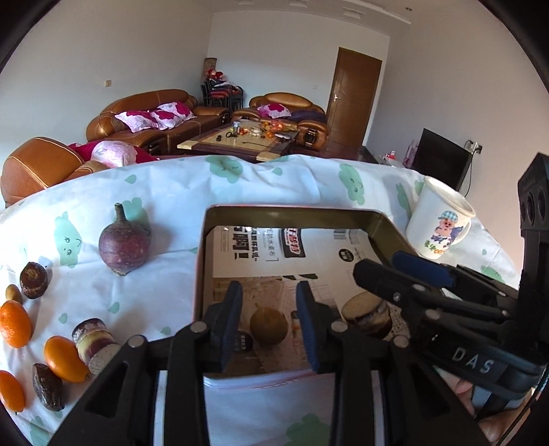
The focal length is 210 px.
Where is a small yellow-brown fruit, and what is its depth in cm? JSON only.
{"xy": [268, 325], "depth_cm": 13.4}
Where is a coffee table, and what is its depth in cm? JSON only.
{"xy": [240, 141], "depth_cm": 157.0}
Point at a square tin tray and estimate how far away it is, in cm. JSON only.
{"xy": [384, 223], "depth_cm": 21.8}
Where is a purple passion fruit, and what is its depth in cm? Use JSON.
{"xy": [124, 244], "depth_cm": 14.9}
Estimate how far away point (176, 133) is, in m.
1.927
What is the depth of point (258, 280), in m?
0.186
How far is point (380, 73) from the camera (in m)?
2.819
